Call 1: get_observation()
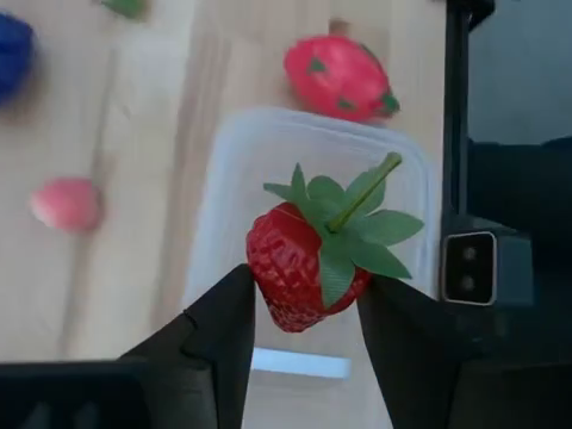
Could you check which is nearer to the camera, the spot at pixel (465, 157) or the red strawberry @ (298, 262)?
the red strawberry @ (298, 262)
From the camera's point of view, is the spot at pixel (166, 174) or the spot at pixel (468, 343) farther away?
the spot at pixel (166, 174)
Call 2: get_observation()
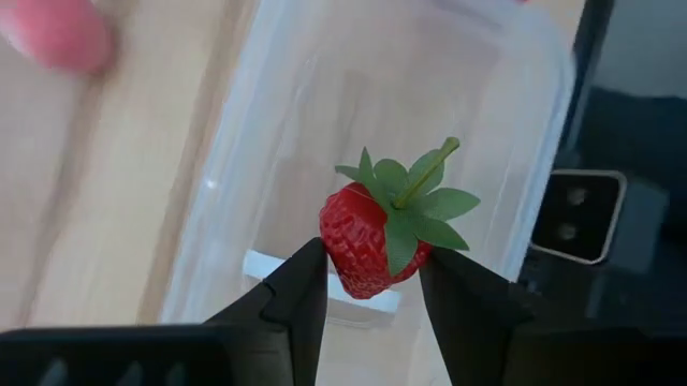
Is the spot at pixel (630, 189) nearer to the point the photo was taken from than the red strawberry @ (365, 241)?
nope
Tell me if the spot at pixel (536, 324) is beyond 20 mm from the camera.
yep
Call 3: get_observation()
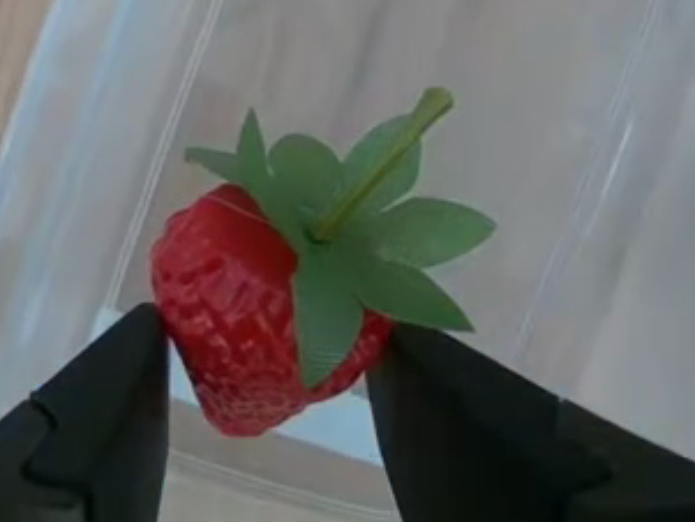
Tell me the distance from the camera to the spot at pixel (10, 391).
131 mm
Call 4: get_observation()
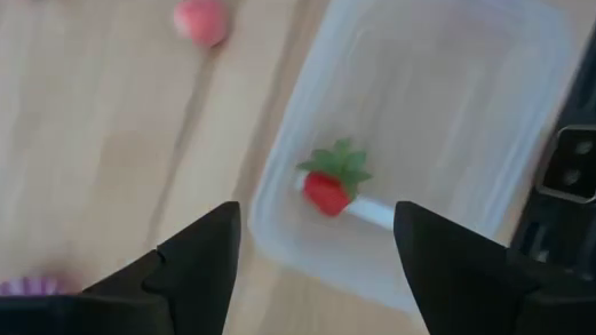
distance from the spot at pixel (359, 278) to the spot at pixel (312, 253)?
36 mm
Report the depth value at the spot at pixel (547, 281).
62 mm
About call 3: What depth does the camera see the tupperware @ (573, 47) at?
153 mm
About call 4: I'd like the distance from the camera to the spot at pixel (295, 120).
242 mm
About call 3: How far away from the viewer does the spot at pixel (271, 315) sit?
87 mm
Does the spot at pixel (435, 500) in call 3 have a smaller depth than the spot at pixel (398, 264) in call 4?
yep
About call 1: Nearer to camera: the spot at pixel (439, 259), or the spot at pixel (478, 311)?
the spot at pixel (478, 311)
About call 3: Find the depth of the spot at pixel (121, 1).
125 mm
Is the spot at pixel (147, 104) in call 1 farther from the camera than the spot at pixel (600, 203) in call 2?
yep
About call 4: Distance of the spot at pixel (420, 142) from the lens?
243 mm
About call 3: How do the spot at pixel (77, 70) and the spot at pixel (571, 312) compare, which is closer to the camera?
the spot at pixel (77, 70)
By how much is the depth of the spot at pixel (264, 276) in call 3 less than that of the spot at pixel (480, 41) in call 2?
96 mm
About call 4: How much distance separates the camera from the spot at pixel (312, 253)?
250 mm
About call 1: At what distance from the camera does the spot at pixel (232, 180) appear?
244 mm
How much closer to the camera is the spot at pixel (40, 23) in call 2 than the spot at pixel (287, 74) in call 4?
118 mm
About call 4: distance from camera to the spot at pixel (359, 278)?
251 mm
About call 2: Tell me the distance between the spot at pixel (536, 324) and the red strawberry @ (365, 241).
41 mm
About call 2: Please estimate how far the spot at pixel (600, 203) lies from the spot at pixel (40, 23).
234 mm
